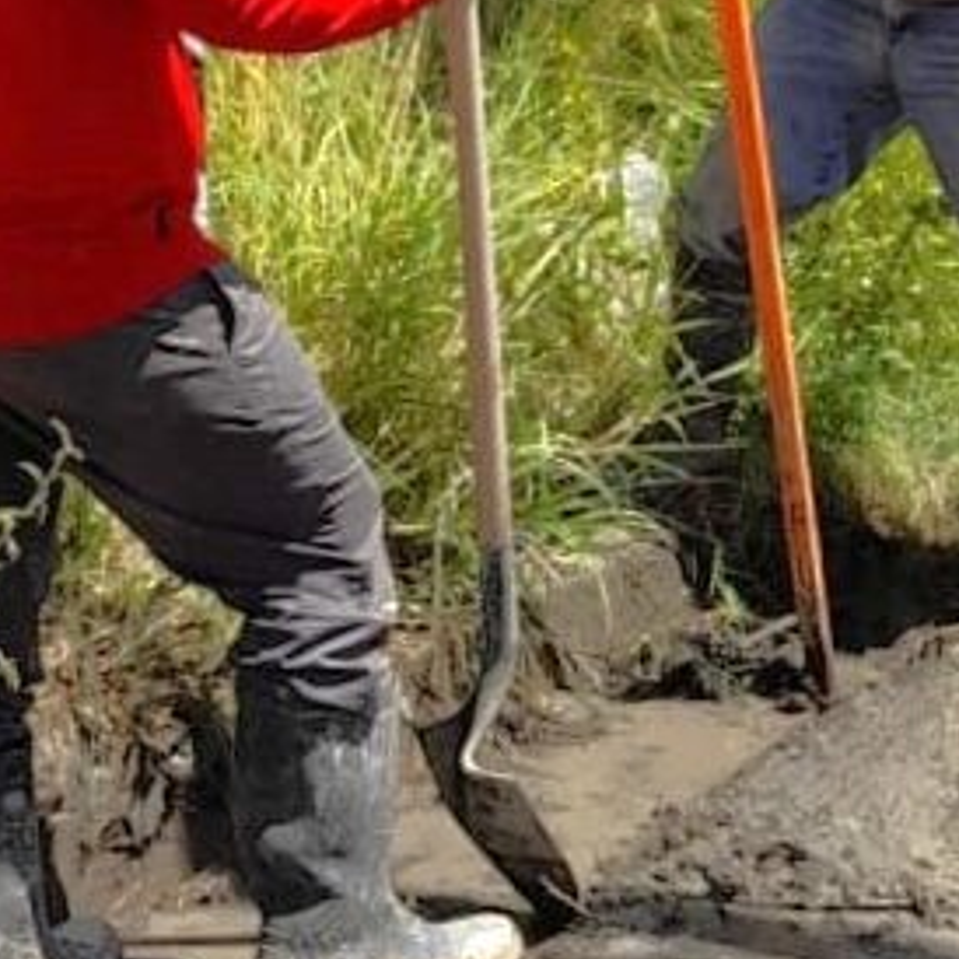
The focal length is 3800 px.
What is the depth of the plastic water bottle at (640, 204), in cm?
577.7
